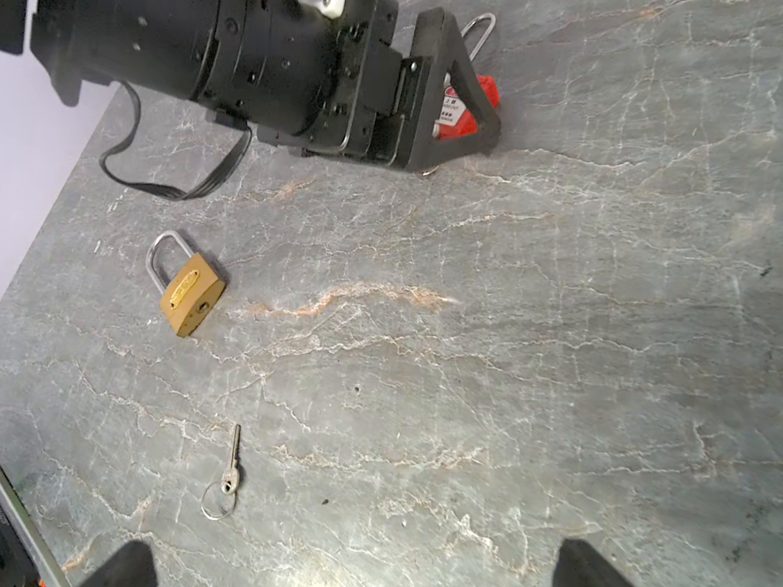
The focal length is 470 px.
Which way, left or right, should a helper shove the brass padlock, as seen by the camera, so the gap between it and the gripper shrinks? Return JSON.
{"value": "right"}
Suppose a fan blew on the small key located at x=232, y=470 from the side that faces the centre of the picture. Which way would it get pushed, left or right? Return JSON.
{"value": "left"}
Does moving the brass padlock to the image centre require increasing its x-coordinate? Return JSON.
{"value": "yes"}
